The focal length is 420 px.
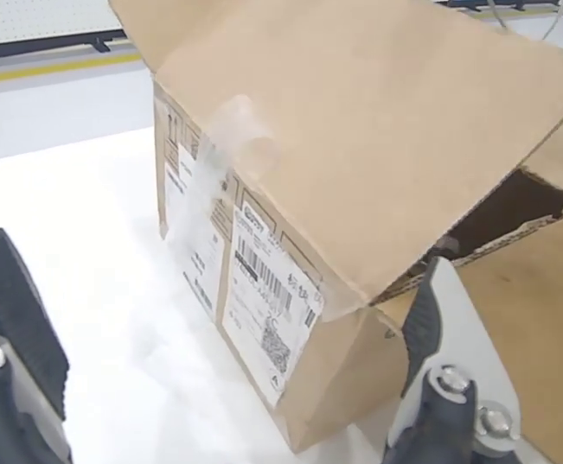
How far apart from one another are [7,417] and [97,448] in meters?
0.228

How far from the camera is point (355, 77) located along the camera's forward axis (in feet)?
0.710

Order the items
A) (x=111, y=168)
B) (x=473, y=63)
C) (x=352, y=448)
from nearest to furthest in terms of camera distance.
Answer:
(x=473, y=63) < (x=352, y=448) < (x=111, y=168)

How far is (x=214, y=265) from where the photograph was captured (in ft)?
0.991

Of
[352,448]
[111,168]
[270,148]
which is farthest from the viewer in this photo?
[111,168]

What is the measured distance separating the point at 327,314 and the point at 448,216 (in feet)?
0.234

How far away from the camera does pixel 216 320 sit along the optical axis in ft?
1.077

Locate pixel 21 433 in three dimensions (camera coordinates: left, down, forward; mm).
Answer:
(44, 35, 64)

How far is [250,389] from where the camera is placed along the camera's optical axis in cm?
30.3

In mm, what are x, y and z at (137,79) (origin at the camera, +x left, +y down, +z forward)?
(750, -808, 2090)

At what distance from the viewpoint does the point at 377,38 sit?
21.7 centimetres

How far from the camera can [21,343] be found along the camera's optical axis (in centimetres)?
8.2

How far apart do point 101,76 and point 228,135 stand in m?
2.164

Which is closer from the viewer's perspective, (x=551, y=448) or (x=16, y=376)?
(x=16, y=376)

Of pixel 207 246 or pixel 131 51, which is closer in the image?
pixel 207 246

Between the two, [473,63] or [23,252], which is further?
[23,252]

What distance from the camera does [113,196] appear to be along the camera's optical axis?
43.1 cm

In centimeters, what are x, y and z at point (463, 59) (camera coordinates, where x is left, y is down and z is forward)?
(-7.9, -7.5, 19.1)

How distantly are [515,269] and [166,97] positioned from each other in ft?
0.761

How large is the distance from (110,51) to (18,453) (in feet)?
8.618

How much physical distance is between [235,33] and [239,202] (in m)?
0.120

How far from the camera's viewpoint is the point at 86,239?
38.0 cm

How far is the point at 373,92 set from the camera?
0.209m
